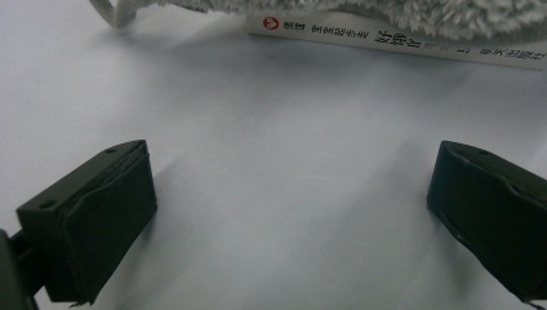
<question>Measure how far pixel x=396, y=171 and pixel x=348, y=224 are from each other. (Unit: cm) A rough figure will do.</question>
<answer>~3 centimeters</answer>
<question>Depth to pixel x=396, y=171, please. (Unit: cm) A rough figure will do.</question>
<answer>Somewhere near 10 centimeters.</answer>
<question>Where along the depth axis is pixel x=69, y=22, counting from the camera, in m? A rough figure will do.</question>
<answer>Approximately 0.13 meters.</answer>
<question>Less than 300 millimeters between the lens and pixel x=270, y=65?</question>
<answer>Yes</answer>
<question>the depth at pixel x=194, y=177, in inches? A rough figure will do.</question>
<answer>Looks like 4 inches.</answer>
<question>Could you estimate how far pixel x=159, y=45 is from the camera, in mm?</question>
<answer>Approximately 123 millimeters.</answer>
